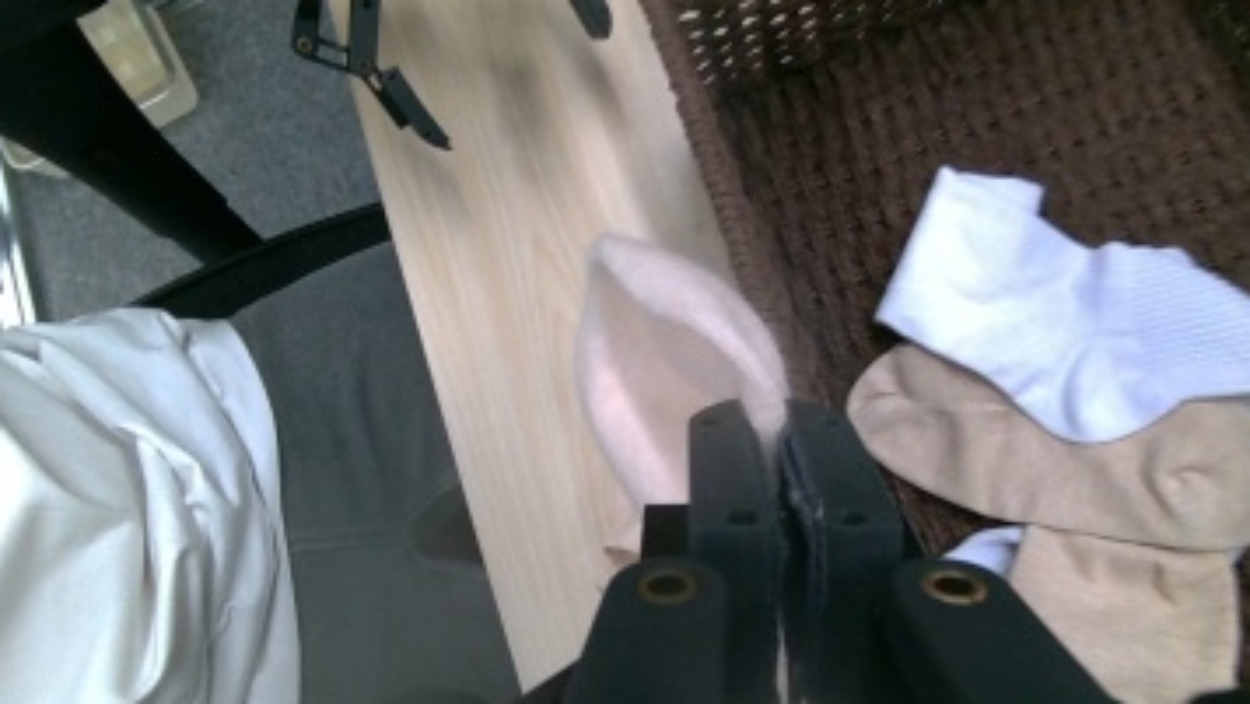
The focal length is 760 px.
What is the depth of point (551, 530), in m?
0.356
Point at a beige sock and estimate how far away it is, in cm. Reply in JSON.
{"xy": [1132, 600], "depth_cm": 29.4}
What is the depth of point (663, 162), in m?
0.380
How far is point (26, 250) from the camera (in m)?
1.201
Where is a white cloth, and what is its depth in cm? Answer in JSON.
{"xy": [1108, 334], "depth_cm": 31.7}
